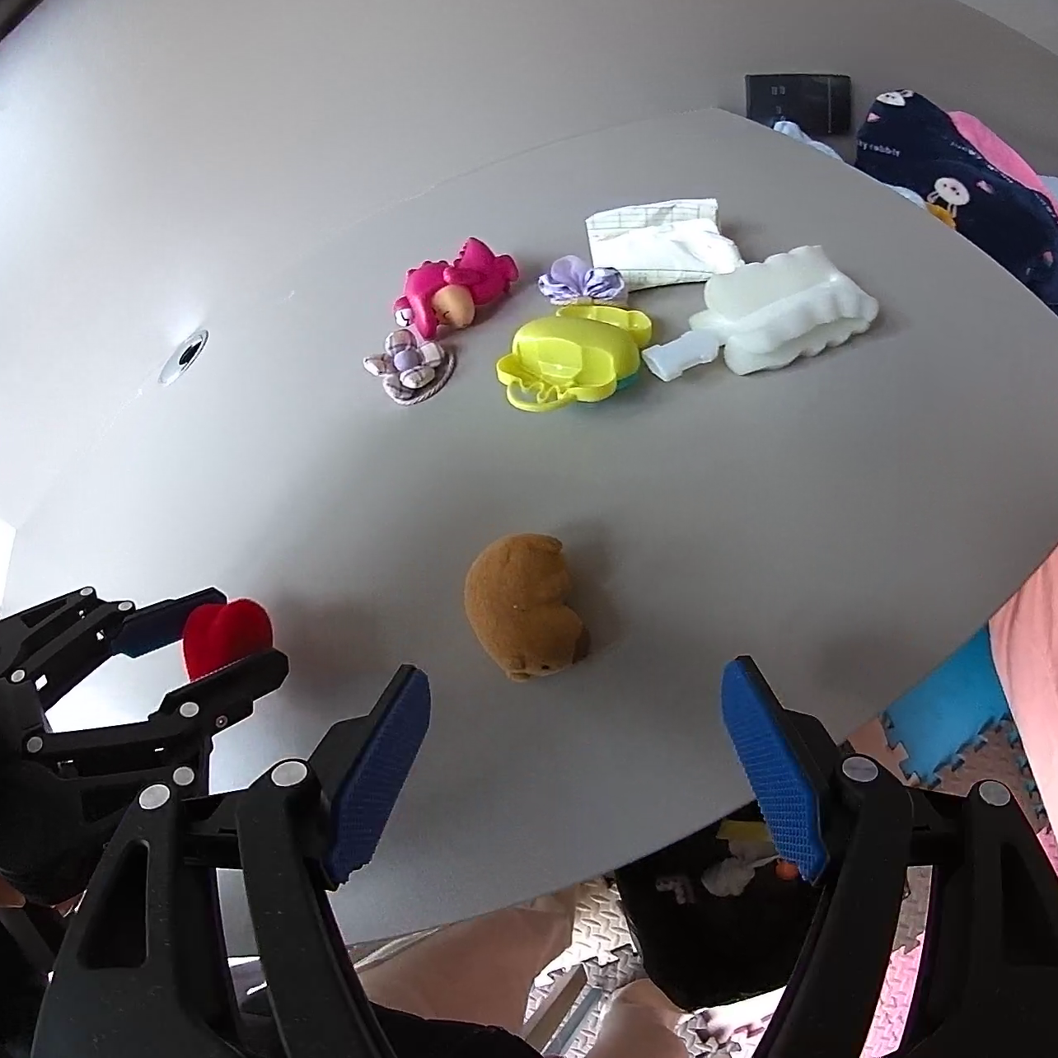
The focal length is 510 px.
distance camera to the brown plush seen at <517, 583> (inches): 6.1
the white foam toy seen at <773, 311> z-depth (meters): 0.182
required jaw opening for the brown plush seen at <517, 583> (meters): 0.033
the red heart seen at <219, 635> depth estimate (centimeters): 15.3
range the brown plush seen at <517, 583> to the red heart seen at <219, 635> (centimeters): 11.7
